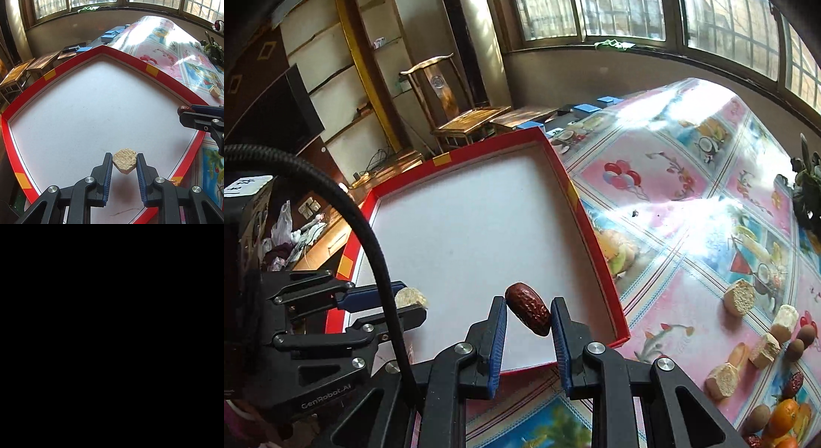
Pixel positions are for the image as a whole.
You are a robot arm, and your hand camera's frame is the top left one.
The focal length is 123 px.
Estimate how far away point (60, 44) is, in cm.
112.0
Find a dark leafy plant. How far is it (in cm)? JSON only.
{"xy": [215, 52], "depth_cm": 32.0}
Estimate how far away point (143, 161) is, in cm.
10.4
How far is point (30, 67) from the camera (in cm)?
83.7
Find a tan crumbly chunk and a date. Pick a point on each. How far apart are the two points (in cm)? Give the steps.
Tan crumbly chunk: pixel (124, 163), depth ≈ 11.4 cm
Date: pixel (184, 108), depth ≈ 13.4 cm
Difference across the image ≈ 9.2 cm
Depth difference = 13.4 - 11.4 = 2.0 cm
Straight-line distance = √(difference across the image² + depth difference²) = √(9.2² + 2.0²) = 9.4 cm
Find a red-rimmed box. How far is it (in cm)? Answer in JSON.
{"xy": [77, 58], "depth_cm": 20.6}
